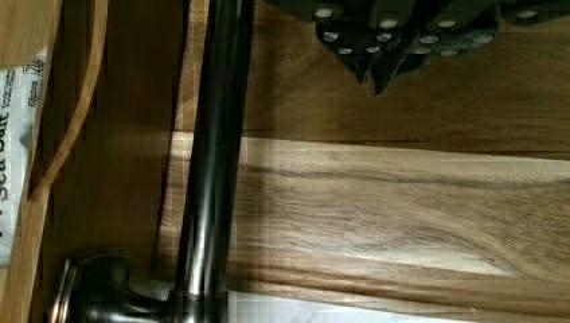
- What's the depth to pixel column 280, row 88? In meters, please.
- Pixel column 280, row 88 sits about 0.26 meters away.
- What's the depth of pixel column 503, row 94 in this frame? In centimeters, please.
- 24 centimeters from the camera.
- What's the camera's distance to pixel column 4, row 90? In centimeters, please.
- Close to 22 centimeters.
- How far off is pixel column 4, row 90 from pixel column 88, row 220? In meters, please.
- The distance is about 0.09 meters.
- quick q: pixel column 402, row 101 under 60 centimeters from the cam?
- Yep
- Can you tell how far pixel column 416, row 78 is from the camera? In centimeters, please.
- Roughly 25 centimeters.
